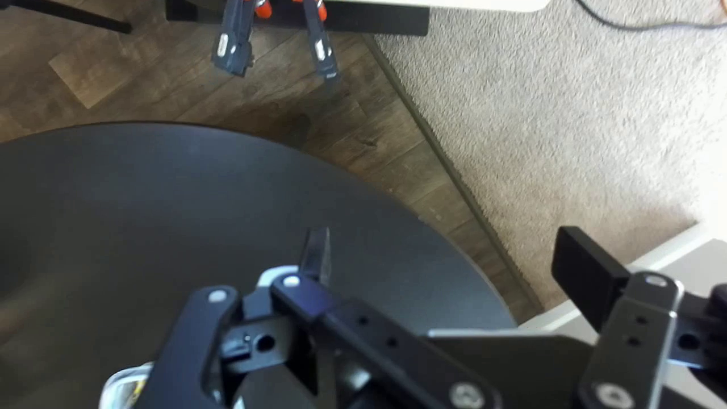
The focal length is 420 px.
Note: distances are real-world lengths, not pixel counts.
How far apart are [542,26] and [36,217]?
1.18m

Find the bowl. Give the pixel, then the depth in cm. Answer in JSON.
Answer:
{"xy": [117, 380], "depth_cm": 53.2}

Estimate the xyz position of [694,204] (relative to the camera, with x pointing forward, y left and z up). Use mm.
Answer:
(1282, -1008, 4)

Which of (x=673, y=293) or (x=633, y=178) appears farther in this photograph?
(x=633, y=178)

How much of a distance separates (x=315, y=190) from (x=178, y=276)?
211mm

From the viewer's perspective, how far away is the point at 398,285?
0.54m

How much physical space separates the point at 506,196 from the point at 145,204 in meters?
1.02

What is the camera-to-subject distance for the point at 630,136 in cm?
121.6

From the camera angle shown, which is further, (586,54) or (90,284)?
(586,54)

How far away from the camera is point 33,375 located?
0.57 m

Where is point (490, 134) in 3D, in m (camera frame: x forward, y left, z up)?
(1.199, -0.357, 0.207)

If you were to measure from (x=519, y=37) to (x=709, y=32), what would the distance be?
1.699ft

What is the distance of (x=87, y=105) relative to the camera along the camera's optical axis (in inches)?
44.55

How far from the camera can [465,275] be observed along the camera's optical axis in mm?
539

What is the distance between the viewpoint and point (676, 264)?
1244 millimetres

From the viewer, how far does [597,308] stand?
13.2 centimetres

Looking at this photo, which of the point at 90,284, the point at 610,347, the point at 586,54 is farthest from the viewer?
the point at 586,54

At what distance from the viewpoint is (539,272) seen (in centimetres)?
133.3
